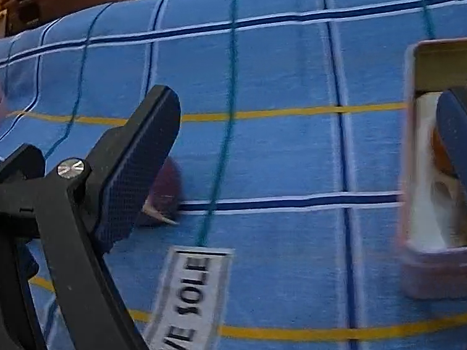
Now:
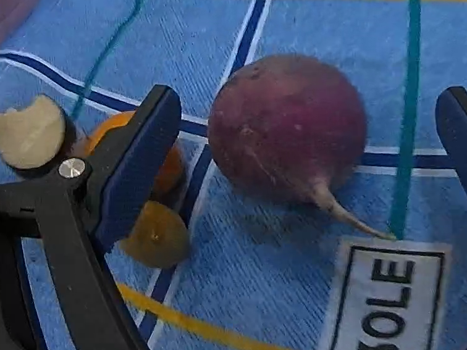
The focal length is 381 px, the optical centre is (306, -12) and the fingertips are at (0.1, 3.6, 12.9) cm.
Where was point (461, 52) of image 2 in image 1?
[256, 145]
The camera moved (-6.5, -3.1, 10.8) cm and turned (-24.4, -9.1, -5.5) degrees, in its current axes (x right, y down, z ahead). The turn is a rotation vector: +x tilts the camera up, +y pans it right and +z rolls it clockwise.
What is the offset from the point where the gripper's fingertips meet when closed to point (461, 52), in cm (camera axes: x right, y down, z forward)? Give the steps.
Same point in image 1: (256, 145)
Lens distortion: too large to triangulate
Depth by eye ≈ 15.1 cm
Right of the camera ≈ 6.6 cm
Down from the camera ≈ 2.7 cm
Offset = (right, down, depth) − fingertips = (6.6, 2.7, 15.1) − (0.1, 3.6, 12.9) = (6.5, -0.9, 2.2) cm
Between the fingers? no
